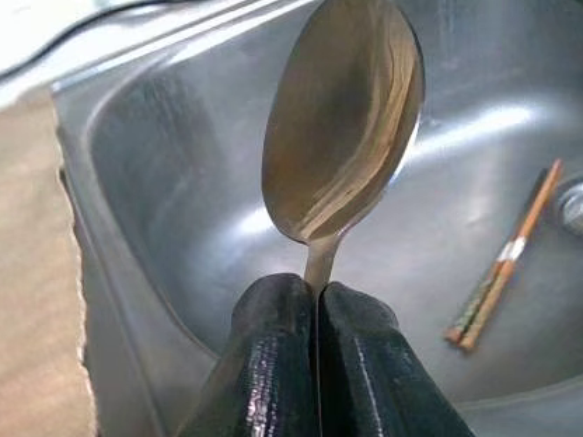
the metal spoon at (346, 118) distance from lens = 5.0 in
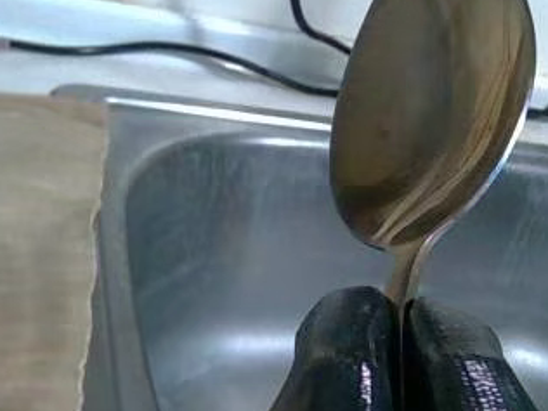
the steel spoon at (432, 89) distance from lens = 4.9 in
